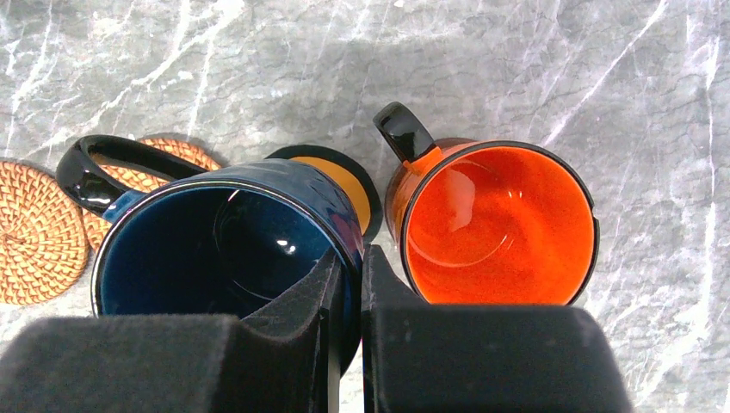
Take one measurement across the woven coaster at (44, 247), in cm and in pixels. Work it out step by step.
Real size ≈ 8.8 cm
Edges: (43, 173), (43, 300)
Size in pixels = 300 - 173 = 127 px
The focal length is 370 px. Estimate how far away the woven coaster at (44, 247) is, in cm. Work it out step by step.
Distance from the camera = focal length · real size / size in pixels = 370 · 8.8 / 127 = 25.6 cm
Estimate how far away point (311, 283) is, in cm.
10.0
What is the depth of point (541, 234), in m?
0.204
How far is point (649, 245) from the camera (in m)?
0.263
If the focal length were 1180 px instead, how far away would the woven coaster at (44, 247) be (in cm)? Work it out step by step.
Distance from the camera = focal length · real size / size in pixels = 1180 · 8.8 / 127 = 81.8 cm
